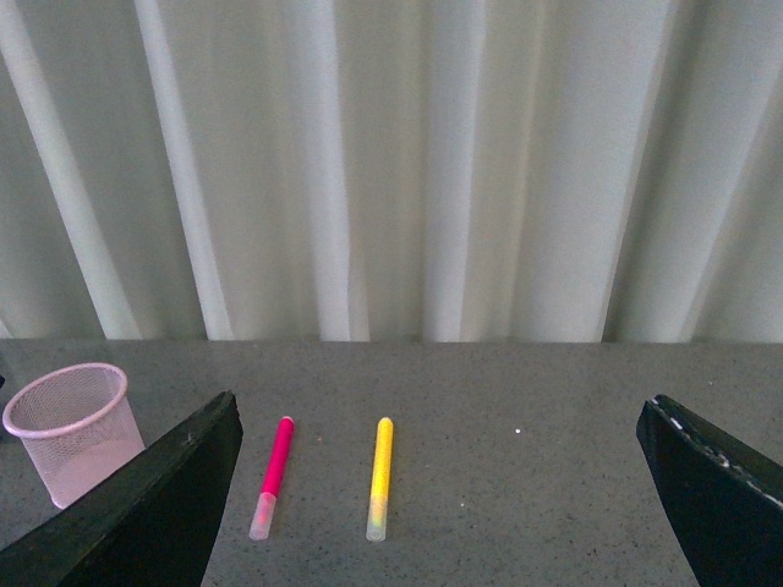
The arm brings its fingertips to the cup by translating the gripper 248 mm to the left, 222 mm down and 195 mm forward.
The side-to-side move that centers the gripper on the pink pen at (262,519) is 117 mm to the left.
The along-axis distance from the fingertips to the pink pen works out to 182 mm.
In the gripper's frame, the pink pen sits relative to its pointing line, up or down, at 292 mm down.
